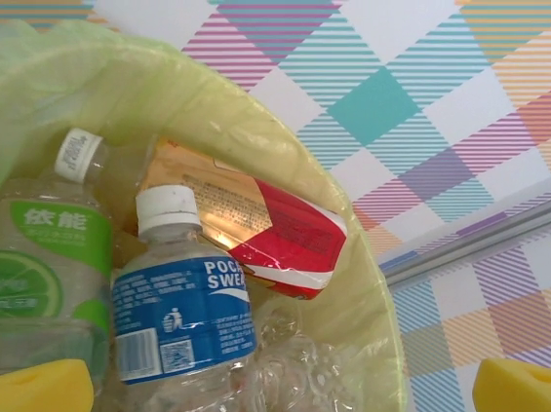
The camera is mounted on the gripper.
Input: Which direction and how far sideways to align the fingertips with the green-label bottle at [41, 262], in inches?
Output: My estimate is 3.9 in to the left.
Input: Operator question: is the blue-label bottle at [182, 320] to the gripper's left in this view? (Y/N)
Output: Y
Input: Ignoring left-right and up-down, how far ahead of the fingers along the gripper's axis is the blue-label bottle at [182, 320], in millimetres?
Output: 59 mm in the pointing direction.
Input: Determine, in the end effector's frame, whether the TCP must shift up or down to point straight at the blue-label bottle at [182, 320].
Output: Move the gripper down.
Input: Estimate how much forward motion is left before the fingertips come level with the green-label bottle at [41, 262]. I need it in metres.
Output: Approximately 0.069 m.
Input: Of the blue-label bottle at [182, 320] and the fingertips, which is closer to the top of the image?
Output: The blue-label bottle at [182, 320] is closer to the top edge than the fingertips.
